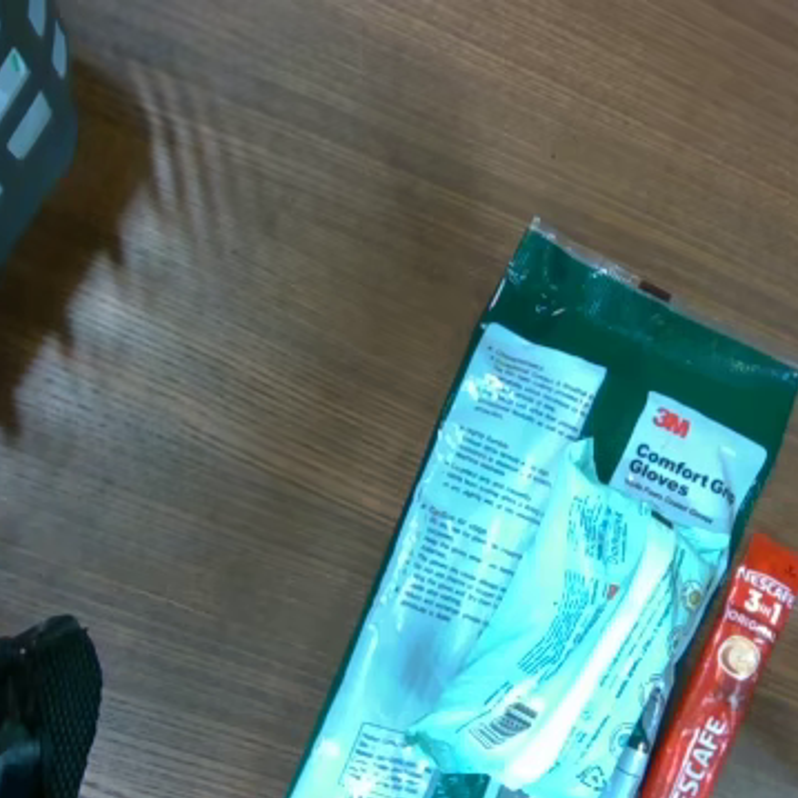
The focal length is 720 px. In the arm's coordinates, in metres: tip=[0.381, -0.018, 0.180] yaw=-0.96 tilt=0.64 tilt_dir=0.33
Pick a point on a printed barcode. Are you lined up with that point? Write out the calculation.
Printed barcode: at (512, 723)
Spot straight below the gripper: (408, 564)
Offset right in the image ≈ 0.034 m
Offset up in the image ≈ -0.051 m
Image right, in the arm's axes = (cos(yaw), sin(yaw)) = (cos(-0.96), sin(-0.96)) = (0.574, -0.819)
Image up, in the arm's axes = (-sin(yaw), cos(yaw)) = (0.819, 0.574)
Move = offset right × image right + offset up × image up = 0.034 × (0.574, -0.819) + (-0.051) × (0.819, 0.574) = (-0.022, -0.057) m
Goal = tip + move = (0.381, -0.018) + (-0.022, -0.057) = (0.359, -0.075) m
Length of the move = √((-0.022)² + (-0.057)²) = 0.061 m
Lined up (within 0.02 m)? 0.061 ≥ 0.02, so no
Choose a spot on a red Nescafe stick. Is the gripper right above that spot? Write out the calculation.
Red Nescafe stick: at (690, 756)
Spot straight below the gripper: (408, 564)
Offset right in the image ≈ 0.113 m
Offset up in the image ≈ -0.076 m
Image right, in the arm's axes = (cos(yaw), sin(yaw)) = (cos(-0.96), sin(-0.96)) = (0.574, -0.819)
Image up, in the arm's axes = (-sin(yaw), cos(yaw)) = (0.819, 0.574)
Move = offset right × image right + offset up × image up = 0.113 × (0.574, -0.819) + (-0.076) × (0.819, 0.574) = (0.003, -0.136) m
Goal = tip + move = (0.381, -0.018) + (0.003, -0.136) = (0.384, -0.154) m
Length of the move = √(0.003² + (-0.136)²) = 0.136 m
Lined up (within 0.02 m)? 0.136 ≥ 0.02, so no
